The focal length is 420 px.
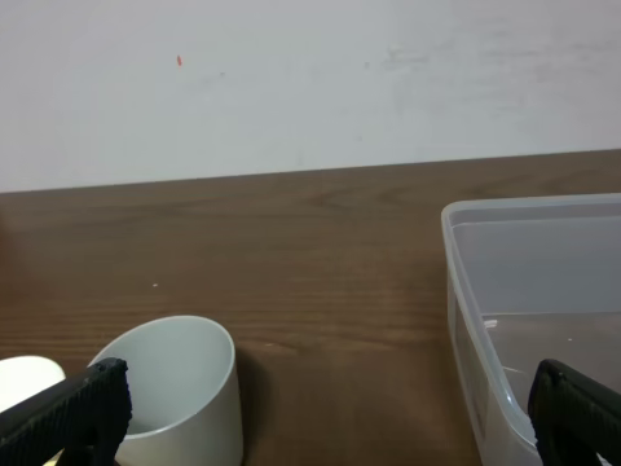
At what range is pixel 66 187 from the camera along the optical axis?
2.133ft

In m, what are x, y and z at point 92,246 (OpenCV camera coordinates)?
(-0.252, 0.016, 0.492)

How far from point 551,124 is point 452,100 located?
142mm

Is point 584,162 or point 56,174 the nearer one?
point 584,162

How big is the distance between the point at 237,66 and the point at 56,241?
0.310 m

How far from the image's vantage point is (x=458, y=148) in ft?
1.893

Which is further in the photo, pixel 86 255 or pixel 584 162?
pixel 584 162

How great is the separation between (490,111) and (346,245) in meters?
0.287

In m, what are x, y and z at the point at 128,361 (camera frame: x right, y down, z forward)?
(-0.103, 0.073, 0.240)

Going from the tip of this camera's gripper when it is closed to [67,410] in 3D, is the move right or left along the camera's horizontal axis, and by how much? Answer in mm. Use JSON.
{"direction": "left", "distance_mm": 45}

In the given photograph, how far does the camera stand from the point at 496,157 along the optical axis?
584mm

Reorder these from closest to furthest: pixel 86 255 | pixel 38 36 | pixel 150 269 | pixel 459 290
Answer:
1. pixel 459 290
2. pixel 150 269
3. pixel 86 255
4. pixel 38 36

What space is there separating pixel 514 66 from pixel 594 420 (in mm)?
547

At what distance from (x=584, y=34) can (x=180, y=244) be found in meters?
0.540

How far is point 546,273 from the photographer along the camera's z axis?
0.996ft

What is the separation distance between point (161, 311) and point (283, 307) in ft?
0.368

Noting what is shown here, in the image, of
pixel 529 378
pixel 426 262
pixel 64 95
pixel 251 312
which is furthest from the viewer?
pixel 64 95

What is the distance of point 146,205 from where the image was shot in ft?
1.880

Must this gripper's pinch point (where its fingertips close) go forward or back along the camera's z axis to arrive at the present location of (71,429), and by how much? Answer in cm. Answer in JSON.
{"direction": "back", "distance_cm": 1.9}

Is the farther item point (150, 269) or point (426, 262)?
point (150, 269)

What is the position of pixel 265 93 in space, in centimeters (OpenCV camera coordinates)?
(-5.9, -18.3, 55.5)

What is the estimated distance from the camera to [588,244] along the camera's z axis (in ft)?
0.938

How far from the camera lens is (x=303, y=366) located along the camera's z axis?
0.311m

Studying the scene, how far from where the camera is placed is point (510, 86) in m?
0.529

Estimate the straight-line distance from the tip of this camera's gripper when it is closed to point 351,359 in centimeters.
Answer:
22.7

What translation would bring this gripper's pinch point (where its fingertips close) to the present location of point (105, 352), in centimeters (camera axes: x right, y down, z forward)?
(-11.2, 3.0, 13.3)

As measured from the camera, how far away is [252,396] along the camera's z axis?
11.56 inches
